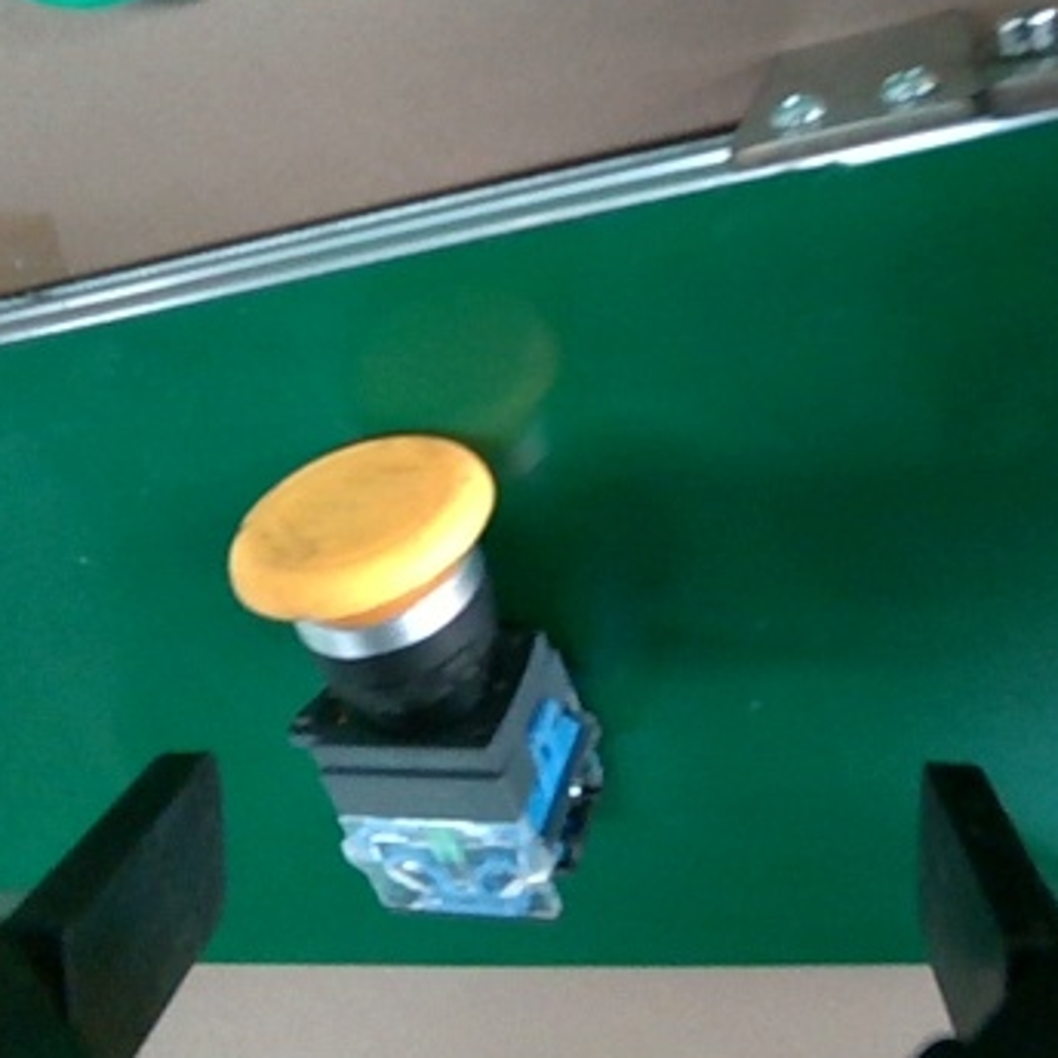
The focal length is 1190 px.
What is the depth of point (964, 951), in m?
0.126
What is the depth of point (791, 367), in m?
0.168
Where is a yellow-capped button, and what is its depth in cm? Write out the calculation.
Position in the image: (367, 524)
Edges: (237, 596), (488, 471)
Size in the image = sqrt((488 - 237)**2 + (596 - 471)**2) = 280 px
True size ~ 4.0 cm
Distance = focal length * true size / size in the image = 1190 * 4.0 / 280 = 17.0 cm
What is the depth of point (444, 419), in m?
0.185
